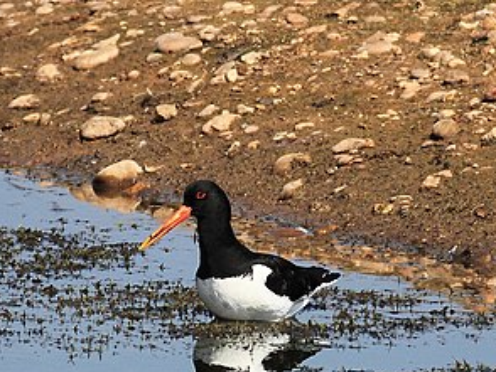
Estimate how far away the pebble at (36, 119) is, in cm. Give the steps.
Edges: (22, 118), (51, 119)
Real size ≈ 34.5 cm
Size in the image = √((51 - 22)² + (119 - 118)²) = 29 px
Focal length ≈ 2030 px
Depth = focal length · real size / size in the image = 2030 · 34.5 / 29 = 2415.0 cm
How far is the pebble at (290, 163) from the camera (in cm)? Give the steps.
Edges: (273, 170), (308, 154)
Real size ≈ 40.8 cm
Size in the image = √((308 - 273)² + (170 - 154)²) = 38 px
Depth = focal length · real size / size in the image = 2030 · 40.8 / 38 = 2179.6 cm
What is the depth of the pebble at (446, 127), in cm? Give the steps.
Edges: (431, 129), (459, 129)
Real size ≈ 29.2 cm
Size in the image = 459 - 431 = 28 px
Depth = focal length · real size / size in the image = 2030 · 29.2 / 28 = 2117.0 cm
